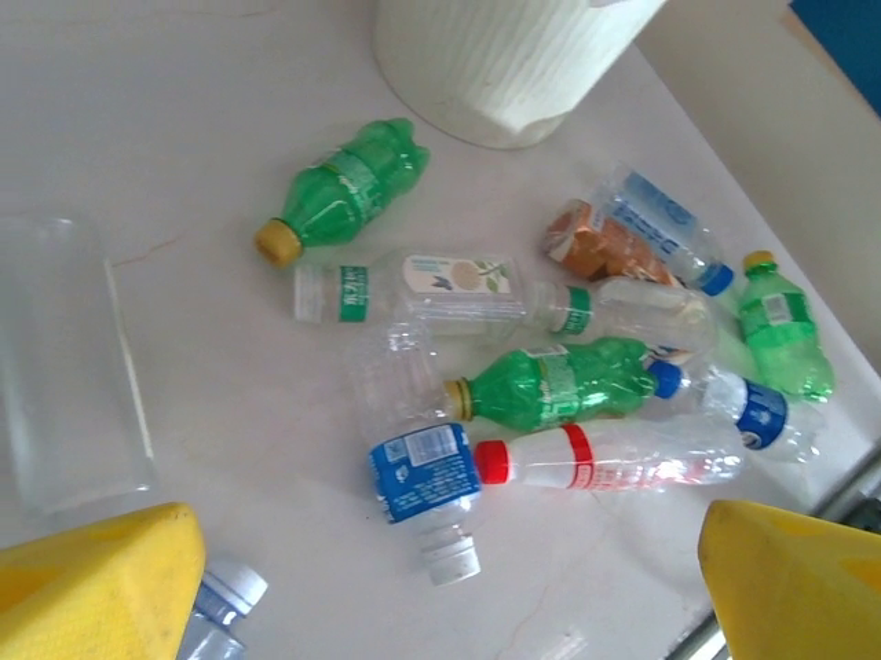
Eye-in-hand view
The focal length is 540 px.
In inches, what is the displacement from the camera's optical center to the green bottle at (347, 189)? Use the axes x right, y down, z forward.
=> (-2.6, -3.9, 15.0)
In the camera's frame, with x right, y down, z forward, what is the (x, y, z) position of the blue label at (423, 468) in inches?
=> (-0.4, 3.2, 12.4)
